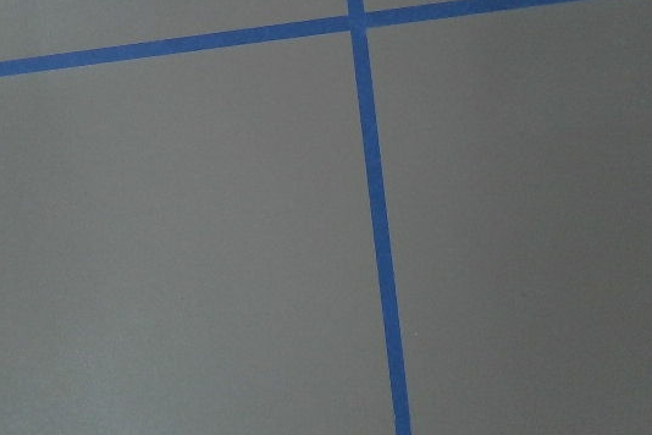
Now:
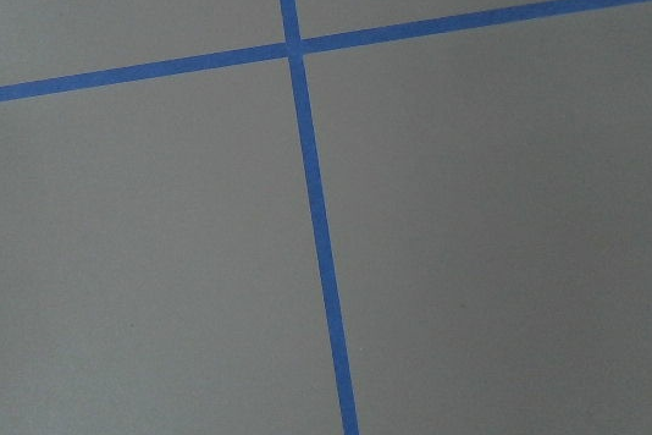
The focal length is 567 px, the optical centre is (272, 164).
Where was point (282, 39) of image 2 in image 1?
[345, 12]
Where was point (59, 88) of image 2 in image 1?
[115, 57]
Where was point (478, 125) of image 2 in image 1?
[549, 107]
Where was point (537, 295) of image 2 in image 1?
[604, 287]
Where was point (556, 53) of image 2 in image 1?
[637, 33]
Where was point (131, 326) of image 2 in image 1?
[181, 301]
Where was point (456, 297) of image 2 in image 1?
[517, 286]
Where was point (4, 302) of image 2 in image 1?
[55, 271]
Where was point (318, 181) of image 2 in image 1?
[377, 160]
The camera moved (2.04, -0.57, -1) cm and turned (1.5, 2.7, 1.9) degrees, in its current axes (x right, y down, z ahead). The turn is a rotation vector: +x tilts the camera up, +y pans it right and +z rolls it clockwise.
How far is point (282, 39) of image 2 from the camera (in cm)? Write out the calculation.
Match in image 1: (345, 12)
Lens distortion: small
With the camera's turn undone = (345, 12) rotated by (-1.5, -2.7, -1.9) degrees = (313, 27)
Shift in x = 313 − 282 = 31 px
Pixels from centre = 313 − 272 = 41 px
Depth = (focal length × move right − pixels from centre × move ahead) ÷ shift = (567 × 2.04 − 41 × (-1)) ÷ 31 = (1156.68 − (-41)) ÷ 31 = 1197.68 ÷ 31 = 38.6 cm
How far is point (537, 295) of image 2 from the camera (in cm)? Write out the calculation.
Match in image 1: (604, 287)
Lens distortion: small
With the camera's turn undone = (604, 287) rotated by (-1.5, -2.7, -1.9) degrees = (575, 289)
Shift in x = 575 − 537 = 38 px
Pixels from centre = 575 − 272 = 303 px
Depth = (focal length × move right − pixels from centre × move ahead) ÷ shift = (567 × 2.04 − 303 × (-1)) ÷ 38 = (1156.68 − (-303)) ÷ 38 = 1459.68 ÷ 38 = 38.4 cm
